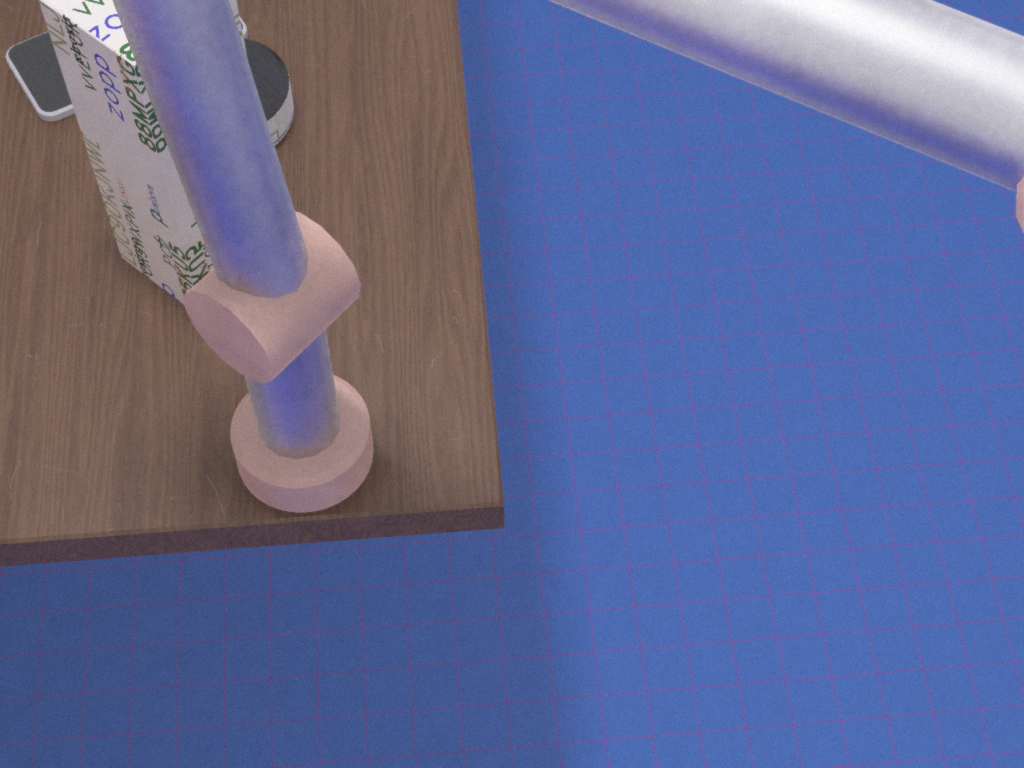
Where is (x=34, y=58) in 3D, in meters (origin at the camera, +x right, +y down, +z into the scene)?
(-0.314, -0.214, 1.112)

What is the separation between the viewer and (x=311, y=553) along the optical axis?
1662 mm

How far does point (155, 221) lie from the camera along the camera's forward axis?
95.1cm

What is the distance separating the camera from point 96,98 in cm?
88.8

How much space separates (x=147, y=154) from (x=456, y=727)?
2.671ft

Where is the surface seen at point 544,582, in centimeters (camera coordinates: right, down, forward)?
(3.2, 19.3, 164.4)

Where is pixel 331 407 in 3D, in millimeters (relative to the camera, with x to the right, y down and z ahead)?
(-96, 12, 898)

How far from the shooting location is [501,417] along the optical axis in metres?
1.747

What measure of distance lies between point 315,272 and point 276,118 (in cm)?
28.2

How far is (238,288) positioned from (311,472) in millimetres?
152

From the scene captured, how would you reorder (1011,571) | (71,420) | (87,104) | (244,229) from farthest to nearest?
(1011,571) → (71,420) → (87,104) → (244,229)

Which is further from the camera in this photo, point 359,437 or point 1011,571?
point 1011,571

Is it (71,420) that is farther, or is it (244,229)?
(71,420)

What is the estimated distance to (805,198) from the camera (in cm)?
190.4

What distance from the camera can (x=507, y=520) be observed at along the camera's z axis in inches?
66.19

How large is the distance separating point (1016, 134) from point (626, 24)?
0.129 metres

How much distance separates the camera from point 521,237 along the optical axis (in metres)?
1.875

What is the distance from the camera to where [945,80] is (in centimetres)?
51.6

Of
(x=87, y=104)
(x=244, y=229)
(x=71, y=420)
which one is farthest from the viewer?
(x=71, y=420)

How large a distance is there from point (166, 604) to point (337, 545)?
17.4 cm

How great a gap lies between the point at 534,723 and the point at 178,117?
972 millimetres

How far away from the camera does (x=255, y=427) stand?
92.5 cm

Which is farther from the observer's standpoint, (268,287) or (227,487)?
(227,487)
